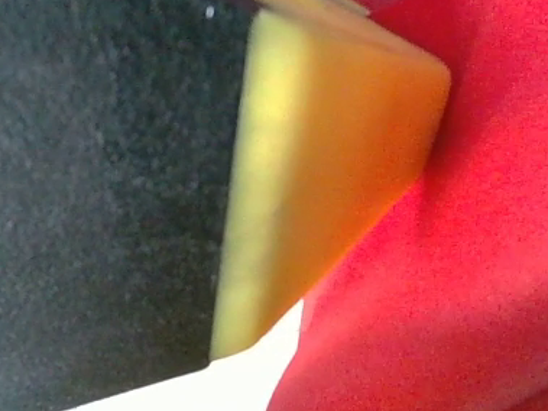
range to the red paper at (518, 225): 68 millimeters.
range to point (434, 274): 75 millimeters.
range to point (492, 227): 71 millimeters.
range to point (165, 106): 40 millimeters.
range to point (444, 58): 76 millimeters.
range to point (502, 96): 71 millimeters.
